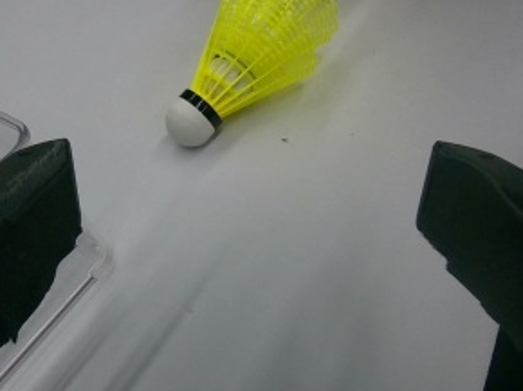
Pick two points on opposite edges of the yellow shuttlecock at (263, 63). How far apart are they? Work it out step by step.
Actual size ≈ 5.3 cm
Endpoints: (209, 34), (294, 80)
Apparent size = √((294 − 209)² + (80 − 34)²) = 97 px
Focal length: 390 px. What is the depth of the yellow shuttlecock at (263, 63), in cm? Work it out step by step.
Depth = focal length × actual size / apparent size = 390 × 5.3 / 97 = 21.3 cm
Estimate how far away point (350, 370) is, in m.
0.134
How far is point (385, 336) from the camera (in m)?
0.139
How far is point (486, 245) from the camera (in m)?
0.075
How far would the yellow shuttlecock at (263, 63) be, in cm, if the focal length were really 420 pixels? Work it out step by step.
Depth = focal length × actual size / apparent size = 420 × 5.3 / 97 = 22.9 cm
